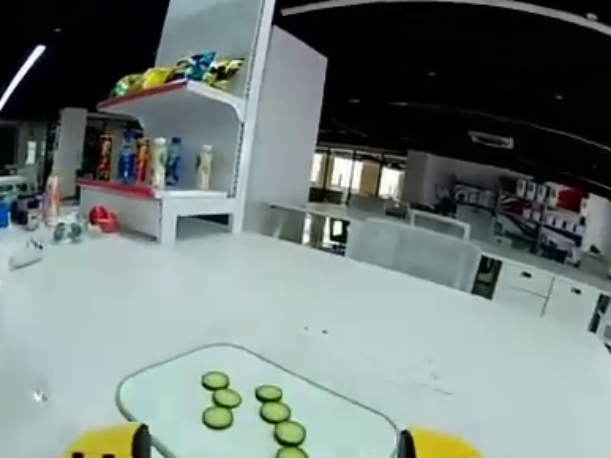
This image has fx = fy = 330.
1. Depth of the spot at pixel <157, 343> from the viewer?
42 cm.
2. How far is the spot at pixel <286, 139> from where the picture was taken?
326 cm.
3. Give me the depth of the spot at pixel <288, 305>.
65 cm.
4. I want the one farther from the camera, the spot at pixel <213, 26> or the spot at pixel <283, 146>.
The spot at pixel <283, 146>.
5. what depth is the spot at pixel <302, 70> at
333 cm.
6. So how far away from us is the spot at pixel <240, 297> in this picture?
65 cm.
